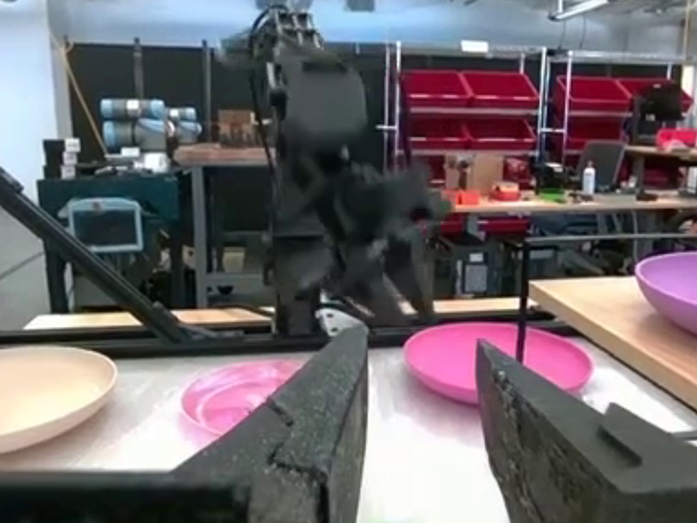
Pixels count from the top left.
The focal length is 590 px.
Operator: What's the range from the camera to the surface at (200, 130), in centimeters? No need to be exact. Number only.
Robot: 329
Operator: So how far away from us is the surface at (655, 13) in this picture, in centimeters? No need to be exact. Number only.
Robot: 496
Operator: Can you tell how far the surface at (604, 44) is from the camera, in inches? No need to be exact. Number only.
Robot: 196
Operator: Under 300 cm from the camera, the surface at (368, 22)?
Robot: No.
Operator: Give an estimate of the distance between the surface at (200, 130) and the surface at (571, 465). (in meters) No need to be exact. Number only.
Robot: 3.42
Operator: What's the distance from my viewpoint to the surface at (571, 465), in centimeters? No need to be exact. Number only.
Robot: 7
